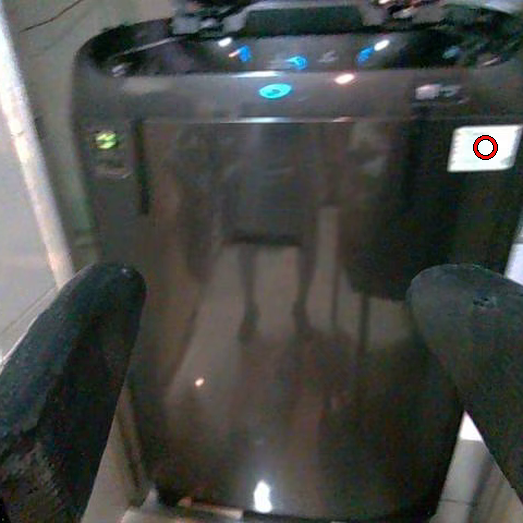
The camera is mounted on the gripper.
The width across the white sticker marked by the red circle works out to 2in.
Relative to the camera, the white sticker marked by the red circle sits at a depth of 18in.
